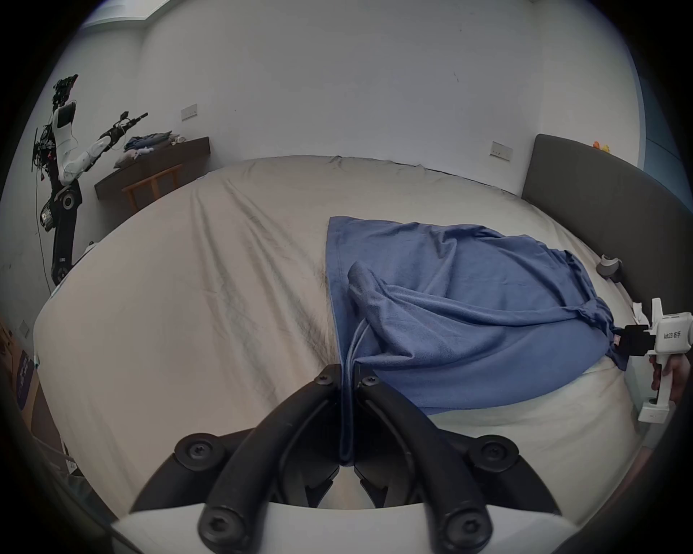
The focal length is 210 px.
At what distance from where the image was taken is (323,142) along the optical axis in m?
1.06

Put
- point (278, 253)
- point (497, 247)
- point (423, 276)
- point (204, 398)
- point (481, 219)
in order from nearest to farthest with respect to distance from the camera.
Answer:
1. point (204, 398)
2. point (423, 276)
3. point (278, 253)
4. point (497, 247)
5. point (481, 219)

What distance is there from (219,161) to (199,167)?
0.514 feet

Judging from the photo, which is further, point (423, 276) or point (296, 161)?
point (296, 161)

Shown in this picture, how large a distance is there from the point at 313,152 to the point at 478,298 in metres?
1.24

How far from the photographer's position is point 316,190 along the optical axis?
1.791 ft

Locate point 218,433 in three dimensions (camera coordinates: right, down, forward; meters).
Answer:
(-0.102, 0.124, 0.111)

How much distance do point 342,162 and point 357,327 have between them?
0.98 metres

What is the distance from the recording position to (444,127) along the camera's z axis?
90.6cm

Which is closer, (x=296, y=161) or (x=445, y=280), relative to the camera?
(x=445, y=280)

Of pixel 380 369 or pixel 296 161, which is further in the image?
pixel 296 161

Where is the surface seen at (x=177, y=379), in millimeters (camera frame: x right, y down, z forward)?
(-163, 98, 137)

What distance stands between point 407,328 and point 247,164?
1.20 m

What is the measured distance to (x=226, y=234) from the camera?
340 mm

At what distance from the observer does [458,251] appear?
31.5 cm

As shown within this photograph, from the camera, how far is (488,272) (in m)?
0.28

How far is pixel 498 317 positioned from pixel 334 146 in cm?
123.6

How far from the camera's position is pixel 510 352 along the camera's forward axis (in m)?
0.16

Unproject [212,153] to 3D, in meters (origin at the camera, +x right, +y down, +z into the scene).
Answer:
(-0.975, -0.902, 1.104)

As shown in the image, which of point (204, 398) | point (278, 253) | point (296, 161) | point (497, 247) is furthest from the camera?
point (296, 161)

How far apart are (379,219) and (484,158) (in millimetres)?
1171

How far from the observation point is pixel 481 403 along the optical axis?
137mm

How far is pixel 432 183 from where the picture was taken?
0.76 metres
